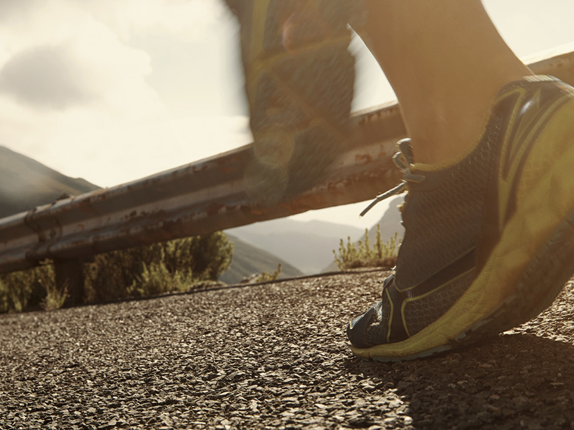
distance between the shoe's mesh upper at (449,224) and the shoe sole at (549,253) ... 7.7 centimetres.
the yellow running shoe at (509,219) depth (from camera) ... 51.3 centimetres.
